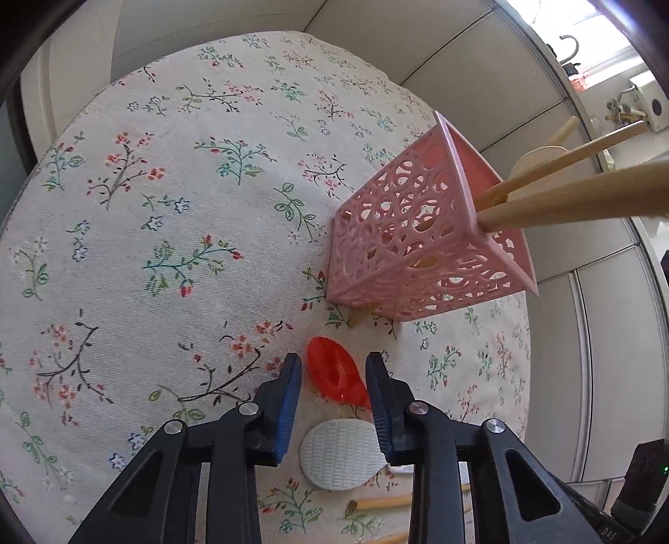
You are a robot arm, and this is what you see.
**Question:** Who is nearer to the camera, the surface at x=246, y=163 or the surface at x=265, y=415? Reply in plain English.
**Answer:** The surface at x=265, y=415 is in front.

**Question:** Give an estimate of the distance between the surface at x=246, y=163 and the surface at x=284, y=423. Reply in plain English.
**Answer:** Roughly 155 millimeters in a straight line.

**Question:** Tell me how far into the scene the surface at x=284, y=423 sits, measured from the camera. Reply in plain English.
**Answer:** Somewhere near 77 millimeters.

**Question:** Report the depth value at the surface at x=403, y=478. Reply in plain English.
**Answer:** Roughly 152 millimeters.

